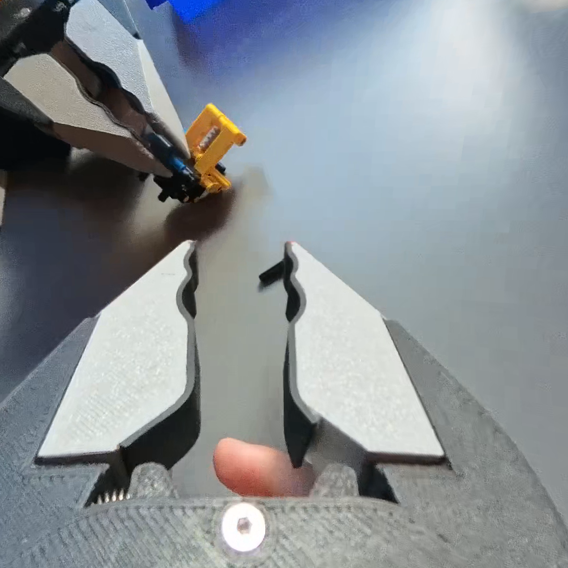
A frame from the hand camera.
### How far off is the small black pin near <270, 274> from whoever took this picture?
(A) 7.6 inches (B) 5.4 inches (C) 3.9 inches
A

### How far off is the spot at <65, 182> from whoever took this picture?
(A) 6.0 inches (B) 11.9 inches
B

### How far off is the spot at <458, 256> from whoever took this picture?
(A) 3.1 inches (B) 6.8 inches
B

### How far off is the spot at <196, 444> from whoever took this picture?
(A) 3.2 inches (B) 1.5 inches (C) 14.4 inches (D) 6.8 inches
D

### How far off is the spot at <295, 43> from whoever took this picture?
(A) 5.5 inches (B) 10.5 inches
B

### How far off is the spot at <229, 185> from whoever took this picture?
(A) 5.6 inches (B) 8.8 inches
B

